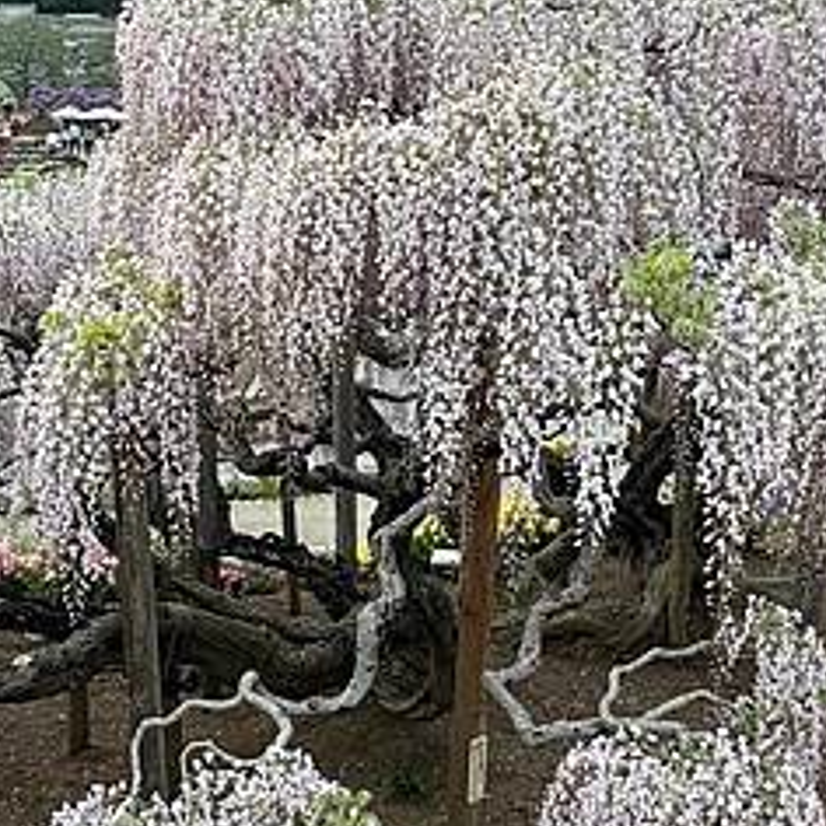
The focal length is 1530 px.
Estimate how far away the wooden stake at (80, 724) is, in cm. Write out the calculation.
Opposite edges: (79, 682), (79, 758)
True size ≈ 32.1 cm
Size in the image = 758 - 682 = 76 px
Depth = focal length · true size / size in the image = 1530 · 32.1 / 76 = 646.2 cm
